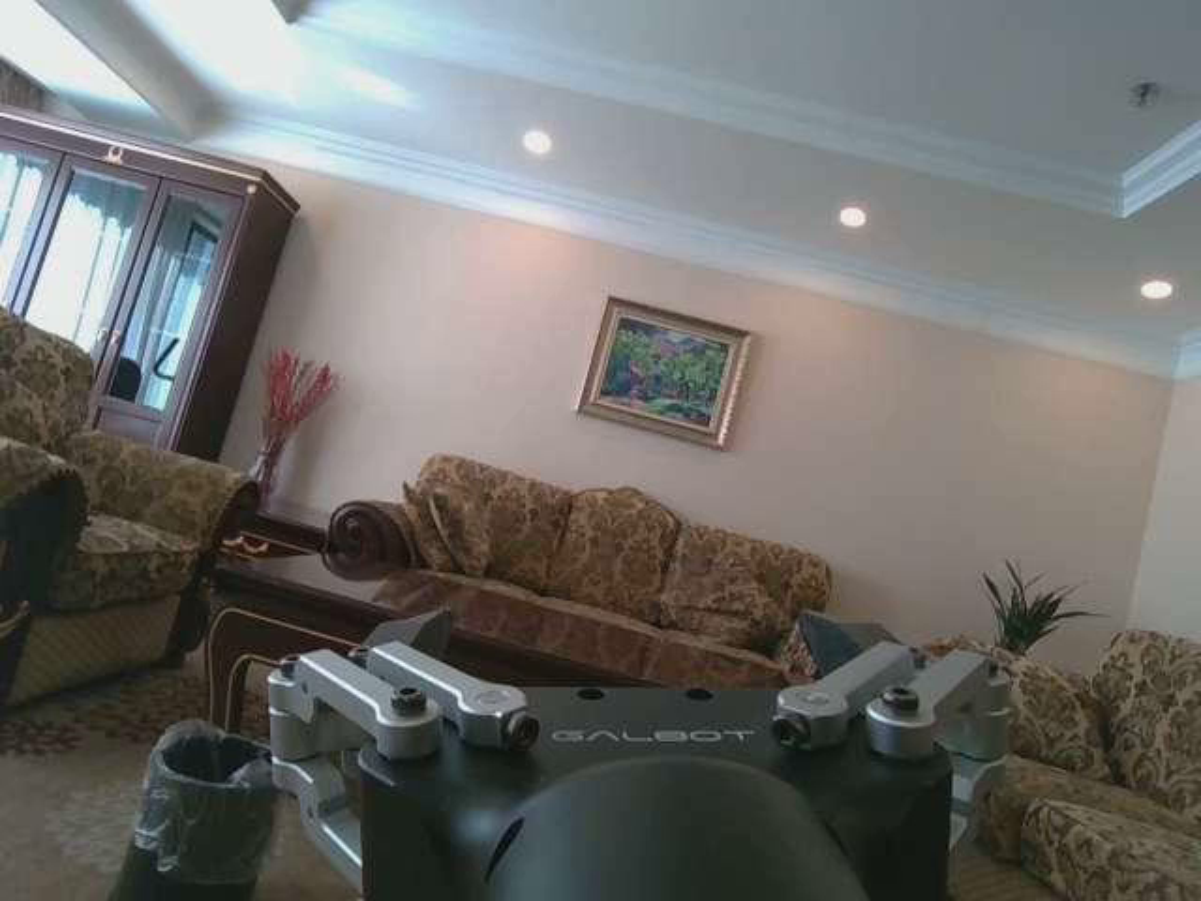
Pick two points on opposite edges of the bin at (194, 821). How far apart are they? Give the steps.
Physical span ≈ 21.6 cm
Edge pixels: (139, 806), (269, 842)
Span in pixels = √((269 − 139)² + (842 − 806)²) = 135 px
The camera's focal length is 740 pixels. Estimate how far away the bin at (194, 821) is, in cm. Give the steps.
Depth = focal length × physical span / span in pixels = 740 × 21.6 / 135 = 118.4 cm
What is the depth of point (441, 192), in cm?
405.0
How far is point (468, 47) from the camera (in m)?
3.04
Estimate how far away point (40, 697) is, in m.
1.94
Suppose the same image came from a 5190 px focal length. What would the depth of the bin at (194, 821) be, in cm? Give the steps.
Depth = focal length × physical span / span in pixels = 5190 × 21.6 / 135 = 830.4 cm
